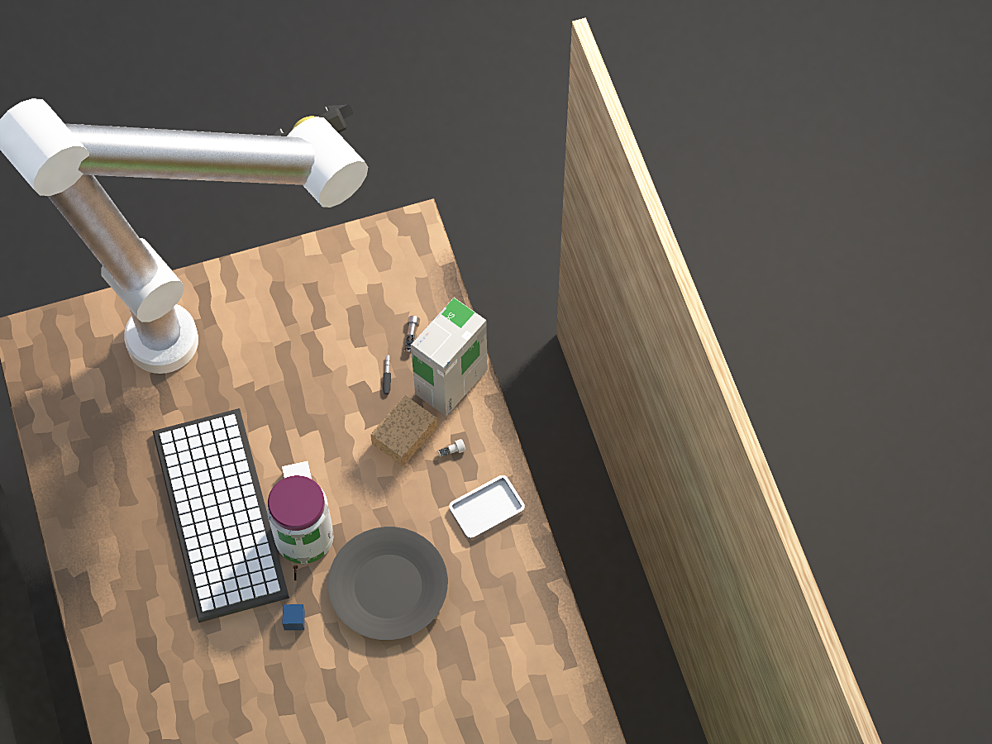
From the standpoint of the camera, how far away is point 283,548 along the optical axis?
2903 mm

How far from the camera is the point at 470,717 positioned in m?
2.846

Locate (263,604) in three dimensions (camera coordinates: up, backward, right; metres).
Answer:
(-0.325, -2.913, -0.325)

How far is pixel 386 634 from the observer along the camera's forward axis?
288.1cm

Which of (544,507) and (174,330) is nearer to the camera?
(174,330)

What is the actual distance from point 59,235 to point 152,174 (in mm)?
1358

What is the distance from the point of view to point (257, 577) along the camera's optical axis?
2.917 metres

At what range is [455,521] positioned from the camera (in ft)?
9.745

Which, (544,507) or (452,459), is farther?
(544,507)

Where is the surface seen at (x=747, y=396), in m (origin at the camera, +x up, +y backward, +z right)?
(-0.044, -3.731, 0.451)

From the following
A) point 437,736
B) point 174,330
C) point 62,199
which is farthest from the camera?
point 174,330

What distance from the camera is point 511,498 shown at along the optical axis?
117.46 inches

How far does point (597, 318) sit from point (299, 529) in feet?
2.440

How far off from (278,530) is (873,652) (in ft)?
3.882

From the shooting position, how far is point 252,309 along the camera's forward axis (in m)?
3.121

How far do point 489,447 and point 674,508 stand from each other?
0.337 meters

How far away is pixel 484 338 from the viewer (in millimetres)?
2970

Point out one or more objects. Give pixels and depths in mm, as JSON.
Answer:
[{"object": "box", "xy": [403, 431], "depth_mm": 2995}, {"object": "jar", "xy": [300, 519], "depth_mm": 2826}]
